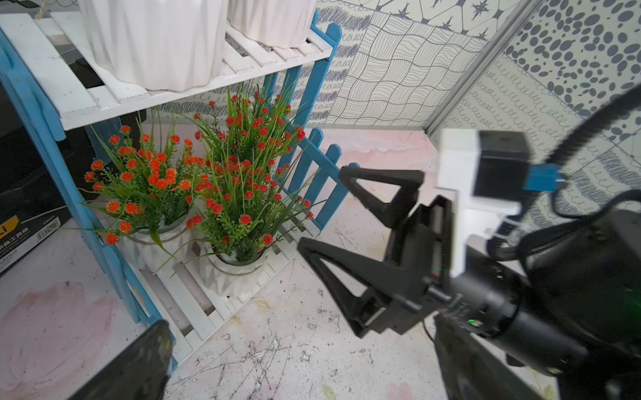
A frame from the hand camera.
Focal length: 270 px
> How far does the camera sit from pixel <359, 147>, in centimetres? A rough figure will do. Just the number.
70
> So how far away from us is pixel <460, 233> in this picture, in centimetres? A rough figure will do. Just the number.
18
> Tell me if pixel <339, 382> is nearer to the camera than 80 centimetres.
Yep
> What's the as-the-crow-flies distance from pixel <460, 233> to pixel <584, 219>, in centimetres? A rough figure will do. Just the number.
8
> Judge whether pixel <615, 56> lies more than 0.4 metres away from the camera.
Yep
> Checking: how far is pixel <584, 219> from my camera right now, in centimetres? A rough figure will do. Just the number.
18
